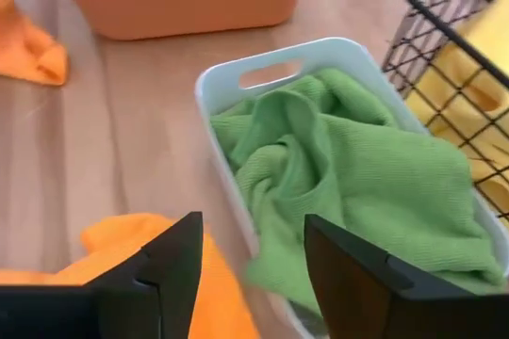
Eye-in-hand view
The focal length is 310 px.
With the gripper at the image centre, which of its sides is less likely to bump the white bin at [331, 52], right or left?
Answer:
left
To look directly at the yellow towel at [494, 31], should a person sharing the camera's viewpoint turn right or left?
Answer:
right
